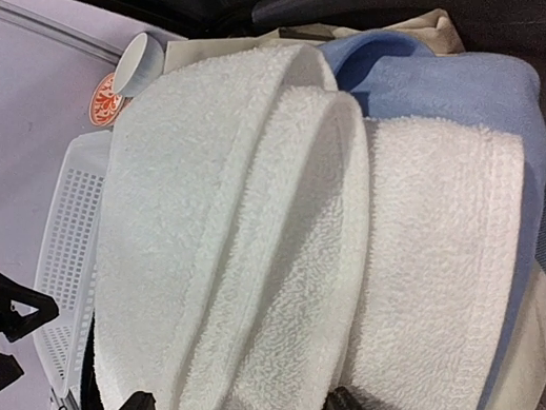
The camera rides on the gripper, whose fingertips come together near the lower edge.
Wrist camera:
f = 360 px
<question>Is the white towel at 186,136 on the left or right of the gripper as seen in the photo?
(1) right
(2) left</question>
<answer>2</answer>
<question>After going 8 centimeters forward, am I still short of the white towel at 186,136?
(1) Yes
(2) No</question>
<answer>2</answer>
